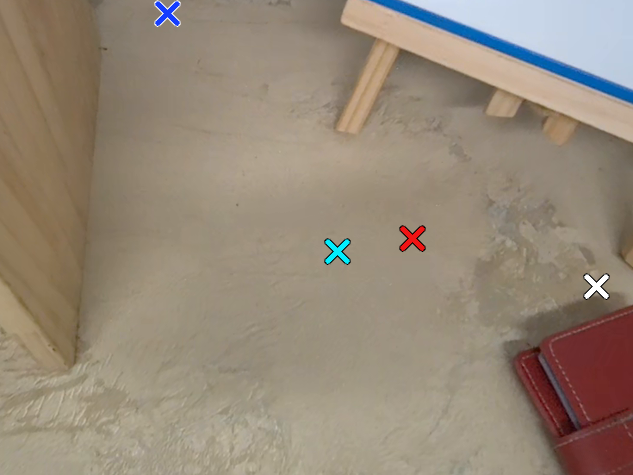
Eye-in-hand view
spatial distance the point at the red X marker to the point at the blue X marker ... 8.8 in.
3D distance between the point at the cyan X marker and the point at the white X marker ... 5.8 in.
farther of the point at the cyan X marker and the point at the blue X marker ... The point at the blue X marker.
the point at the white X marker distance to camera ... 13.9 in.
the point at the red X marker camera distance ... 13.7 in.
